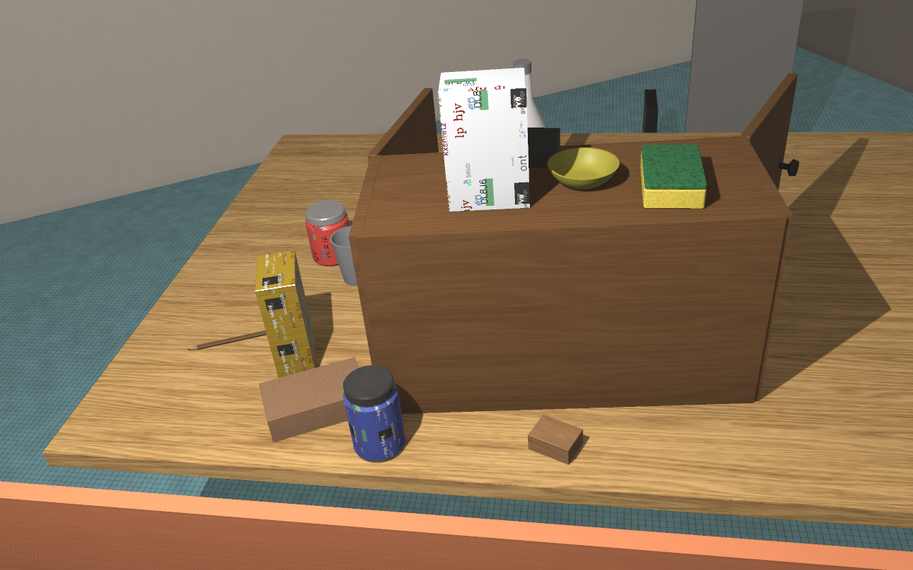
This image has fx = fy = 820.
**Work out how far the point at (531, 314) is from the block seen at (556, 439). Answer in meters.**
0.161 meters

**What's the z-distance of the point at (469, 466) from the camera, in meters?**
1.038 meters

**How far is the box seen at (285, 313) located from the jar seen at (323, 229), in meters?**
0.294 meters

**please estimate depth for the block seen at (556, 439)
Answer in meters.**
1.029 meters

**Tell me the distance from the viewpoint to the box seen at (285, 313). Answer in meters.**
1.136 meters

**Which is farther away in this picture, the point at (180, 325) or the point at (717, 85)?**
the point at (717, 85)

